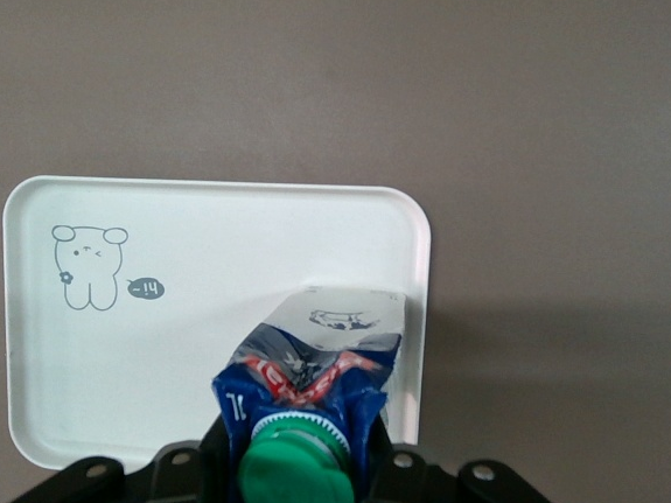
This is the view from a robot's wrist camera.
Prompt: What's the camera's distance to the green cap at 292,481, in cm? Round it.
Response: 11 cm

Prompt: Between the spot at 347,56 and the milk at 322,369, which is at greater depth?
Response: The spot at 347,56

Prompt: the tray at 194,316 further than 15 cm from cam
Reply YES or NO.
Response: YES

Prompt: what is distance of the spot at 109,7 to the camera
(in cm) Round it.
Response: 32 cm

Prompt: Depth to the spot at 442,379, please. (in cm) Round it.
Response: 32 cm

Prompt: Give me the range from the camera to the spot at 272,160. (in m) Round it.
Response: 0.32 m

